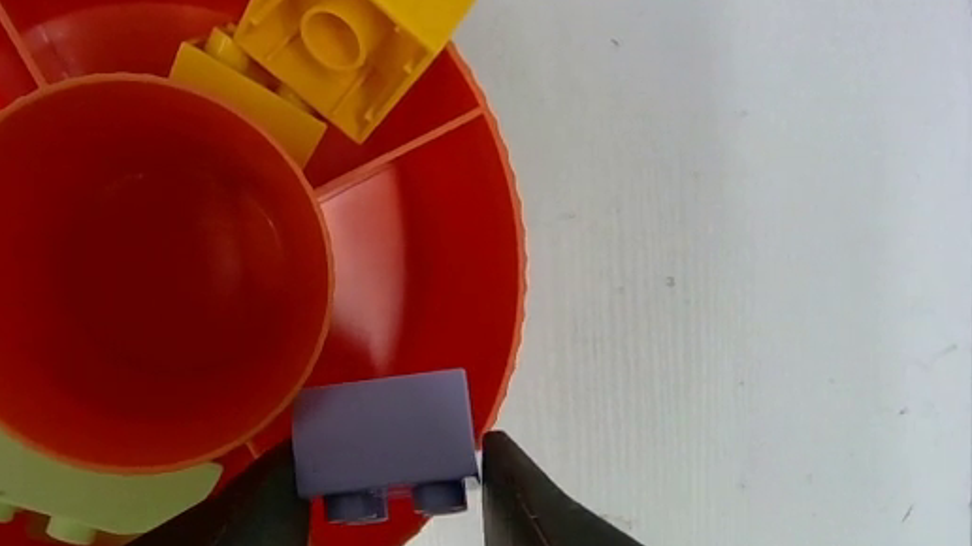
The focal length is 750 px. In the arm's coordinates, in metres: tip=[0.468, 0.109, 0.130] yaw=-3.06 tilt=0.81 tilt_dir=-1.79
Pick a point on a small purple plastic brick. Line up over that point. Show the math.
Small purple plastic brick: pixel (370, 437)
Spot straight below the gripper: (396, 453)
Gap right in the image ≈ -0.009 m
Gap up in the image ≈ 0.008 m
Image right, in the arm's axes = (cos(yaw), sin(yaw)) = (cos(-3.06), sin(-3.06)) = (-0.997, -0.082)
Image up, in the arm's axes = (-sin(yaw), cos(yaw)) = (0.082, -0.997)
Move = gap right * image right + gap up * image up = -0.009 * (-0.997, -0.082) + 0.008 * (0.082, -0.997) = (0.010, -0.007) m
New position = tip + move = (0.468, 0.109) + (0.010, -0.007) = (0.478, 0.102) m
Distance to move = sqrt(0.010^2 + (-0.007)^2) = 0.012 m
Lined up to begin with (within 0.02 m)? 0.012 < 0.02, so yes
